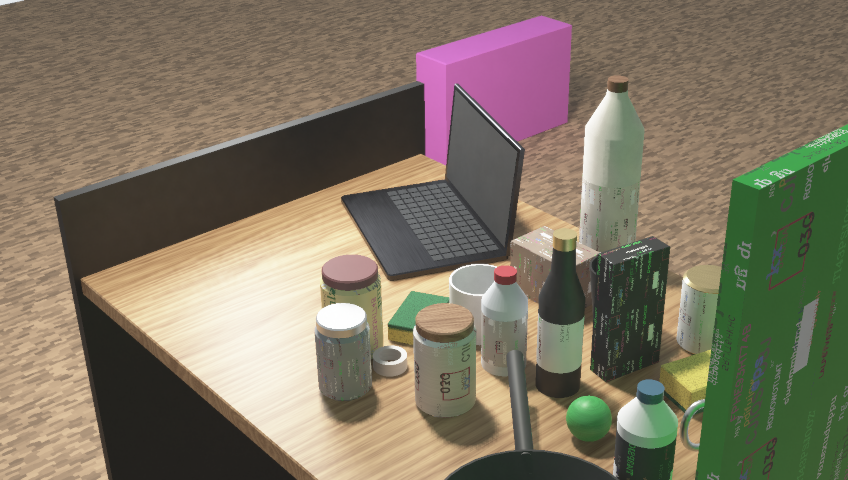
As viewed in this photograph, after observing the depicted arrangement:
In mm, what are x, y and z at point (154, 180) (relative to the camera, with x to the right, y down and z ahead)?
(-433, -96, 1822)

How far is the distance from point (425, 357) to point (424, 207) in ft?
1.899

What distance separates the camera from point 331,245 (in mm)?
1879

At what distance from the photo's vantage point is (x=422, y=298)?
5.484ft

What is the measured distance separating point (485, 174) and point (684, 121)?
2.338 m

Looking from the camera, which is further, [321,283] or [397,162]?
[397,162]

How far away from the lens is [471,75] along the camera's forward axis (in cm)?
364.2

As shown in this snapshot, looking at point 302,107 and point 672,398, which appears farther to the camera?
point 302,107

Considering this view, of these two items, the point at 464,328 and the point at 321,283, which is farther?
the point at 321,283

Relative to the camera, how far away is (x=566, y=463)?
1.327 meters

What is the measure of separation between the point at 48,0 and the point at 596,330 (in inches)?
183.35

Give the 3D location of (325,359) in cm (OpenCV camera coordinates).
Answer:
(-12.8, 15.5, 147.2)

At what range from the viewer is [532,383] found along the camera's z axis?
60.25 inches

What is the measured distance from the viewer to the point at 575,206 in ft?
11.393

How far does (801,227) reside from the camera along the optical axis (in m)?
0.762

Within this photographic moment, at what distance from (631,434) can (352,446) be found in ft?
1.171

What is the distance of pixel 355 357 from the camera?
1.468 meters

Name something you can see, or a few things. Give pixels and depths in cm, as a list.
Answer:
- box (629, 307): 148.9 cm
- jar (445, 360): 141.7 cm
